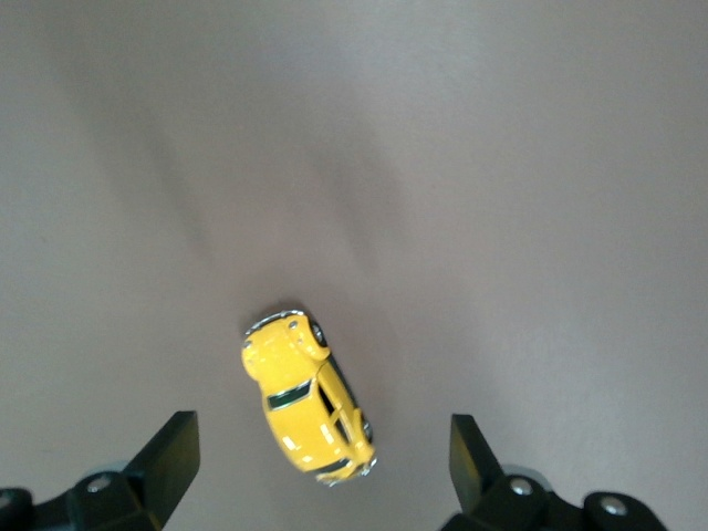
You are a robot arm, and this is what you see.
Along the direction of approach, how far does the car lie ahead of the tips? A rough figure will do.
63 mm
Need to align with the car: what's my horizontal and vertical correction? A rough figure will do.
8 mm left and 35 mm down
